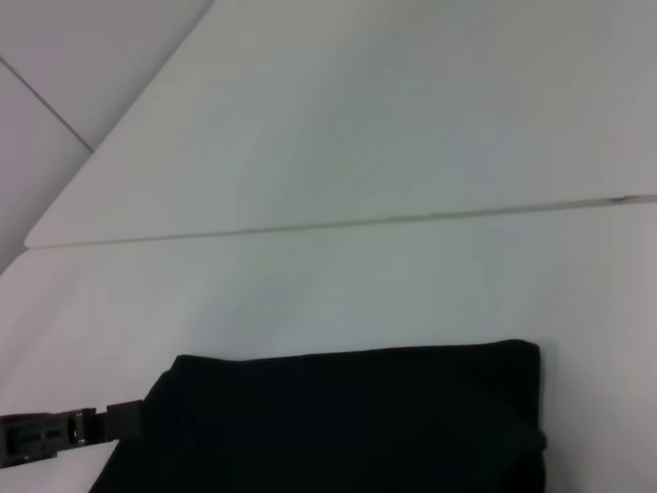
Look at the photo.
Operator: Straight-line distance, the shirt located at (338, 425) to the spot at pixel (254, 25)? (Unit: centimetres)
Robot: 68.0 centimetres.
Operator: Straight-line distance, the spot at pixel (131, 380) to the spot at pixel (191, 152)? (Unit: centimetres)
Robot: 30.4 centimetres.
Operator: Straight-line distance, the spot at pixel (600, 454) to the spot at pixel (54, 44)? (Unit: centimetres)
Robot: 82.4 centimetres.
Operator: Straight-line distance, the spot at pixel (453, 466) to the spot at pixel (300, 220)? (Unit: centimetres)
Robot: 25.2 centimetres.
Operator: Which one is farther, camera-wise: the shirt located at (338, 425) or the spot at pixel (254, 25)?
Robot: The spot at pixel (254, 25).
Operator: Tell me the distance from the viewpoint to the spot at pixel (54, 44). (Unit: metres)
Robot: 0.830 metres.
